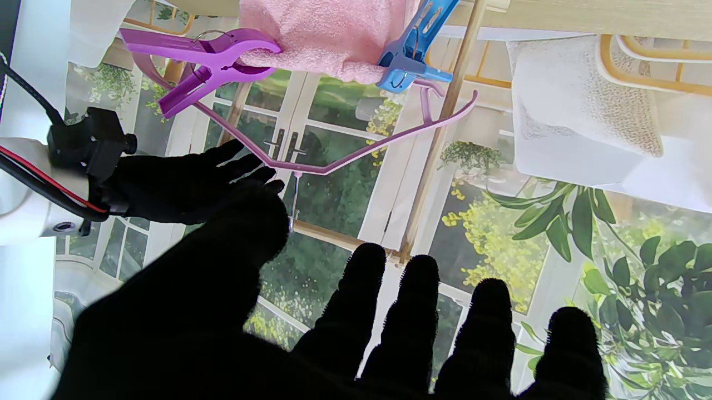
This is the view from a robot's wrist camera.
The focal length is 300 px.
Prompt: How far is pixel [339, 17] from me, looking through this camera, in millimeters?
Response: Its depth is about 372 millimeters.

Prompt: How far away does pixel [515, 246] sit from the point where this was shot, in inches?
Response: About 19.2 inches.

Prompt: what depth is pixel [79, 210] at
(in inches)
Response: Maybe 9.4 inches.

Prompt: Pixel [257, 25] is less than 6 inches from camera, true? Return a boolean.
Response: false

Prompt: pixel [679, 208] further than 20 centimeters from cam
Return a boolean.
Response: true

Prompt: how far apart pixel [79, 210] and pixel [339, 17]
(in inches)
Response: Roughly 13.1 inches.

